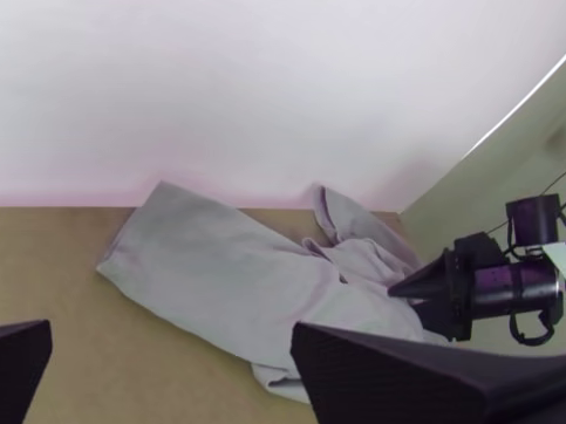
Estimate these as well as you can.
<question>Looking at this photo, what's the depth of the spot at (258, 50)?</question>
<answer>Its depth is about 295 millimeters.</answer>
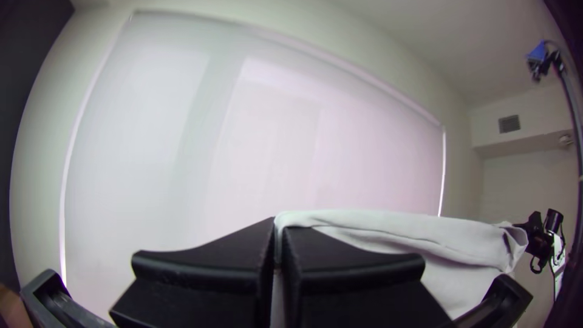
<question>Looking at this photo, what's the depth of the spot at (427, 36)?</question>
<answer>Its depth is about 680 millimeters.</answer>
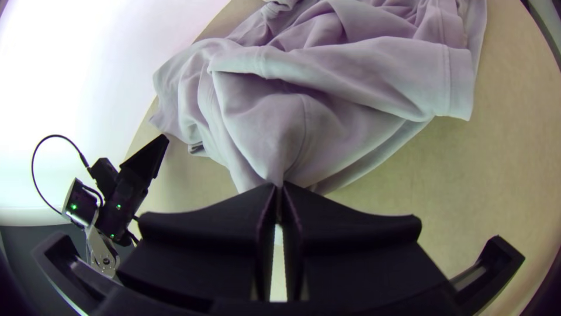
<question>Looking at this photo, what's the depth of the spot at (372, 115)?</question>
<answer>Its depth is about 126 millimeters.</answer>
